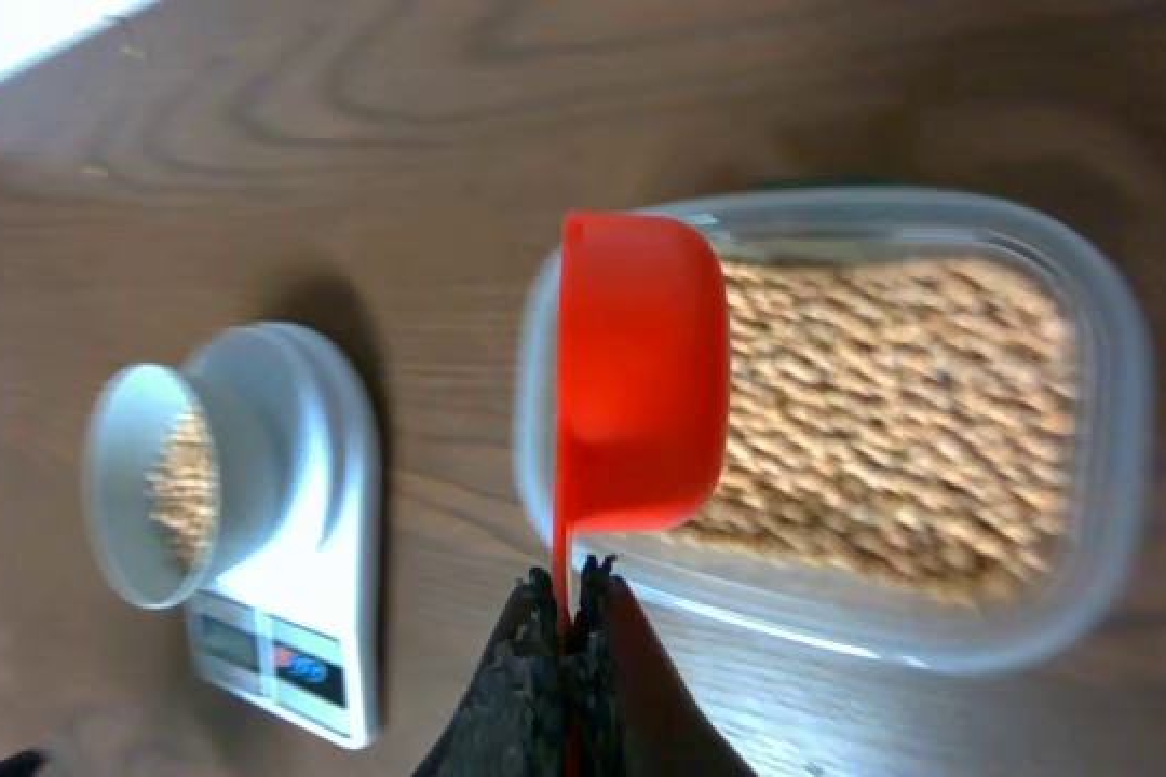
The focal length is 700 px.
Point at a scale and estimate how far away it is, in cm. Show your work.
Location: (286, 611)
Edges: (281, 324), (284, 717)
Apparent span = sqrt((284 - 281)**2 + (717 - 324)**2) = 393 px
True span ~ 22.2 cm
Distance = focal length * true span / apparent span = 700 * 22.2 / 393 = 39.5 cm
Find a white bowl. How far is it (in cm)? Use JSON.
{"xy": [152, 391], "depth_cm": 36.6}
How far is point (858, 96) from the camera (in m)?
0.242
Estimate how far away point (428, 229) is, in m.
0.354
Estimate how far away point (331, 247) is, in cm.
39.5
